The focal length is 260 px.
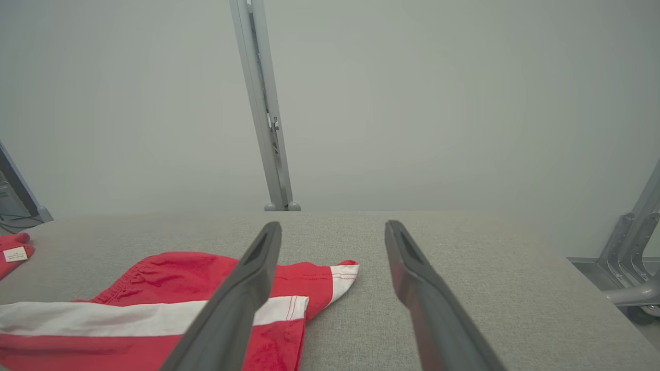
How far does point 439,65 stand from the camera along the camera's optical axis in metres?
0.61

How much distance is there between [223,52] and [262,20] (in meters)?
0.12

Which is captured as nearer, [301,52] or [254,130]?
[301,52]

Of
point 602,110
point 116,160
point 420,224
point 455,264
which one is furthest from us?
point 116,160

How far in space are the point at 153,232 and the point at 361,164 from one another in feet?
1.70

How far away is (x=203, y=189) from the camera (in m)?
0.83

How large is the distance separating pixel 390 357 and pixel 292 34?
675mm

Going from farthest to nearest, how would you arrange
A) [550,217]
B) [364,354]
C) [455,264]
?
1. [550,217]
2. [455,264]
3. [364,354]

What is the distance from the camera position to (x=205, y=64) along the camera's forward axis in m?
0.68

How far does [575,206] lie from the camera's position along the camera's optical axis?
0.69m

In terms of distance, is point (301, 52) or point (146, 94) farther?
point (146, 94)

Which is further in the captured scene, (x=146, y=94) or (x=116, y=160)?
(x=116, y=160)

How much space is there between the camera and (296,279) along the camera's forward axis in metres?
0.28

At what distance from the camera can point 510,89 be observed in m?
0.61

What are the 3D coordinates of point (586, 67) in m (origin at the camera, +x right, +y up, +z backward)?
(0.567, 0.263, -0.565)

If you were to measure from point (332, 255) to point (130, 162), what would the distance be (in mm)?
810

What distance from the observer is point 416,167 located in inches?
28.32

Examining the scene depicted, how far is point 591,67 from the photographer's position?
564 millimetres

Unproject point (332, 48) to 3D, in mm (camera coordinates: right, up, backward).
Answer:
(6, 324, -636)

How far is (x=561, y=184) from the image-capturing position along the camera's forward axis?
0.67 metres

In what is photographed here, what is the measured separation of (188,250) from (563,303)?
502mm

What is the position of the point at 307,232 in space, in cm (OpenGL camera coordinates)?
(-3.9, -7.9, -42.4)

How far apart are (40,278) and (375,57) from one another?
2.453 ft
